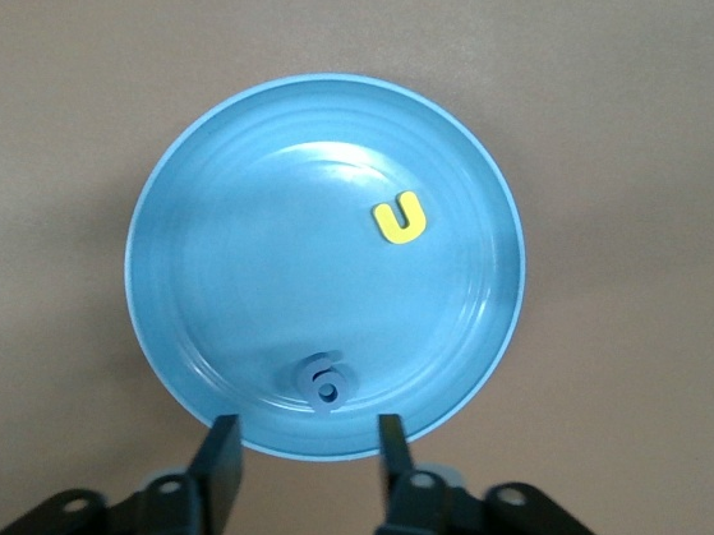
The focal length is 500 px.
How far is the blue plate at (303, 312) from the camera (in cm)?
24.5
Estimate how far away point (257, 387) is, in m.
0.272
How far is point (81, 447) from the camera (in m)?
0.281
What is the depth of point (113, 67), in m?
0.241
